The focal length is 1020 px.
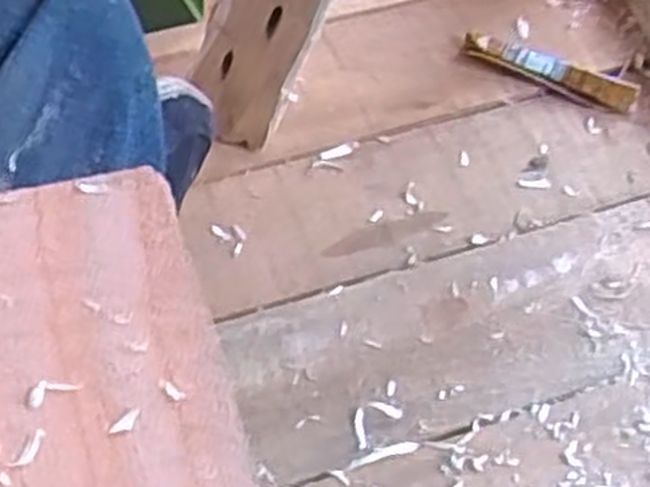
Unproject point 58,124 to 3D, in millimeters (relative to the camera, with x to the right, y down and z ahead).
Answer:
(-85, -38, 325)

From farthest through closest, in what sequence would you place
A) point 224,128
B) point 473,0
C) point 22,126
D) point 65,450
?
point 473,0, point 224,128, point 22,126, point 65,450

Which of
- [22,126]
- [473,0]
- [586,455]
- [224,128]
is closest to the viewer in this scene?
[22,126]

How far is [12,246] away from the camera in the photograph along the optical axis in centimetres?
27.9

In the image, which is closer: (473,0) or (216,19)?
(216,19)

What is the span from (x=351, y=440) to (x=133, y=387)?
247 mm

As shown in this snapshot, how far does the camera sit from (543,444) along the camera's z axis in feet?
1.639

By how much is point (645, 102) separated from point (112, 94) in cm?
37.2

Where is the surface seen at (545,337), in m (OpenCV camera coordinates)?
(0.113, 0.048, 0.528)

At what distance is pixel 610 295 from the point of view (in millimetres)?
543

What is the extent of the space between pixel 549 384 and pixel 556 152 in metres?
0.145

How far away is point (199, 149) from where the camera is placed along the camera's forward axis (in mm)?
500

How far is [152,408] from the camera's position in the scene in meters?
0.259

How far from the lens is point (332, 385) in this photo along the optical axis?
1.665 feet

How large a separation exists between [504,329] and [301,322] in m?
0.104

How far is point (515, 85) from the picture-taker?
1.991ft

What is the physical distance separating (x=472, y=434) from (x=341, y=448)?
6.4 centimetres

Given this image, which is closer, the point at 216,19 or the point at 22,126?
the point at 22,126

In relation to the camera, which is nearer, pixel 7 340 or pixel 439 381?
pixel 7 340

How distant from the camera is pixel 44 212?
28.5 cm

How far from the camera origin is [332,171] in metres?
0.575

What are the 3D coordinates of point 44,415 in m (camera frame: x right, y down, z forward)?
(-0.071, 0.043, 0.256)

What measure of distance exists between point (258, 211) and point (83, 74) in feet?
0.764
